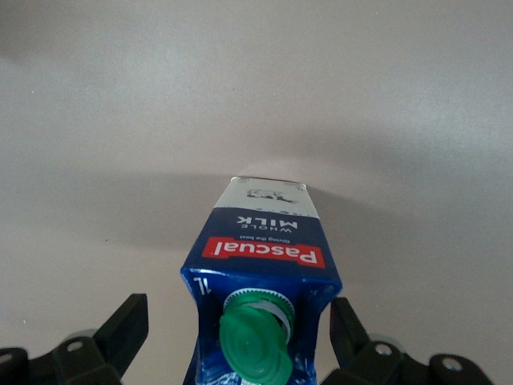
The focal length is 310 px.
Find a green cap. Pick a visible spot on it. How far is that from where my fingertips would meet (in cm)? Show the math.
Where the fingertips would meet: pixel (239, 313), depth ≈ 16.4 cm
Green cap: pixel (253, 338), depth ≈ 11.7 cm
Ahead = object depth − fingertip depth = 11.7 − 16.4 = -4.7 cm
Right of the fingertips ≈ 0.8 cm
Down from the fingertips ≈ -0.8 cm
Distance = √(ahead² + right² + down²) = √((-4.7)² + 0.8² + (-0.8)²) = 4.8 cm
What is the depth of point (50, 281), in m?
0.352
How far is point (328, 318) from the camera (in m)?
0.354
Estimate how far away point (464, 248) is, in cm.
32.9
